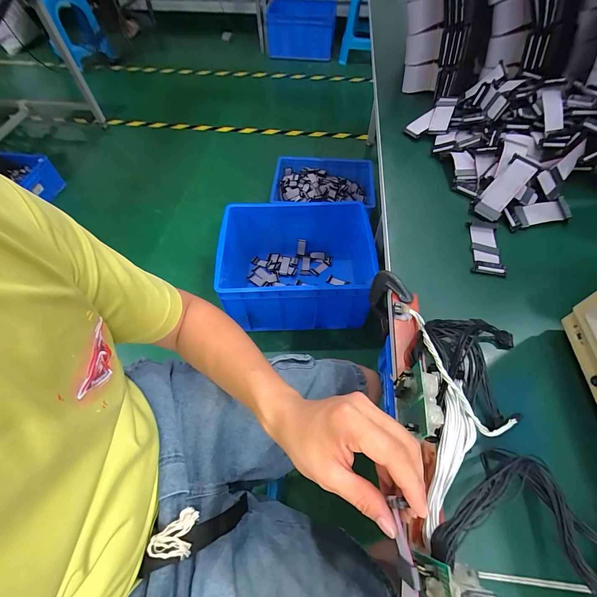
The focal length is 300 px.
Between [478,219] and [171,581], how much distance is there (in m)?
0.607

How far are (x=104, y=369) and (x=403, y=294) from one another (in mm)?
340

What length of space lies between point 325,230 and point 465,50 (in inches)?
31.51

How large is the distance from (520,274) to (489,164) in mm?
192

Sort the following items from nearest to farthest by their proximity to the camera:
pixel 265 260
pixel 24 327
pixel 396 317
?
1. pixel 24 327
2. pixel 396 317
3. pixel 265 260

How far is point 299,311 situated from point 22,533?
0.919 m

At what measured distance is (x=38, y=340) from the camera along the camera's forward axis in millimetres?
220

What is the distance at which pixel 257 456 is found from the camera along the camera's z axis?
0.474 metres

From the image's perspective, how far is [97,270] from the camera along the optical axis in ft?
0.959

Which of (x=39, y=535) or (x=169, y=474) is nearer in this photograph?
(x=39, y=535)

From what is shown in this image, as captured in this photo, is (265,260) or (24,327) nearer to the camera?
(24,327)

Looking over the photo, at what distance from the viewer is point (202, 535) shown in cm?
34.8

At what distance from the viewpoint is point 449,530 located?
0.232 meters

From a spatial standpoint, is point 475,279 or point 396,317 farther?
point 475,279

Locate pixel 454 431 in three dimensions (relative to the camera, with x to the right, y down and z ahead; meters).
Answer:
(0.138, 0.118, 0.270)

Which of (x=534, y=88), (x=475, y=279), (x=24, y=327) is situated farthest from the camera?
(x=534, y=88)

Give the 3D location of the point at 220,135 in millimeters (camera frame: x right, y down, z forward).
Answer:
(-583, -1224, 2287)

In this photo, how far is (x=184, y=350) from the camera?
39.9 centimetres

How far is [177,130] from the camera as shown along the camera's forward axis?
7.508 ft

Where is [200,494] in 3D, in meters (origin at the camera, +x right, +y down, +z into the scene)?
(-0.128, 0.257, 0.400)

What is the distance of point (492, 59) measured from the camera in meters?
0.612

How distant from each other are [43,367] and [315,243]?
1263 millimetres

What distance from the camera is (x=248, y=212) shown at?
127.9cm
